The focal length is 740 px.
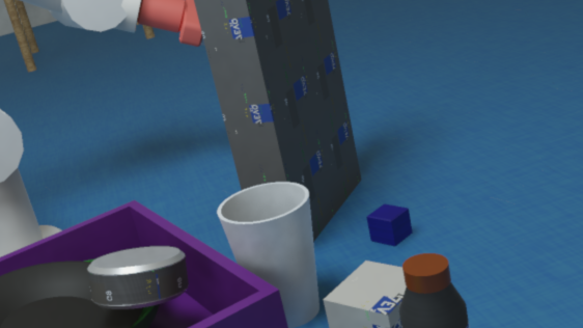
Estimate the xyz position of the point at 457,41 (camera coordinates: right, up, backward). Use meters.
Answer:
(0.319, 0.236, -1.464)

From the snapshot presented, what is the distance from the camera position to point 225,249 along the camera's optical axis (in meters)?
0.830

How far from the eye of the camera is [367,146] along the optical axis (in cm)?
103.7

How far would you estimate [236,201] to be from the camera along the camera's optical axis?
673 mm

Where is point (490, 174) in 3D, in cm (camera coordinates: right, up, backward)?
(22.7, -1.3, -87.4)

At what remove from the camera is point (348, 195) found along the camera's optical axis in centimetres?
89.3

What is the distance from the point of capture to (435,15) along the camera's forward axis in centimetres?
172.1

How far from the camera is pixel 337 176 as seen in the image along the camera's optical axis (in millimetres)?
866

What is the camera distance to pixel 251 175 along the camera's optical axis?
30.08 inches

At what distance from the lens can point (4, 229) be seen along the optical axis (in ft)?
2.707

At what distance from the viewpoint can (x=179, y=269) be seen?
62.2 centimetres

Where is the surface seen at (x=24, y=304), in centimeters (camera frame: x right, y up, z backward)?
(-24.9, -13.2, -67.4)
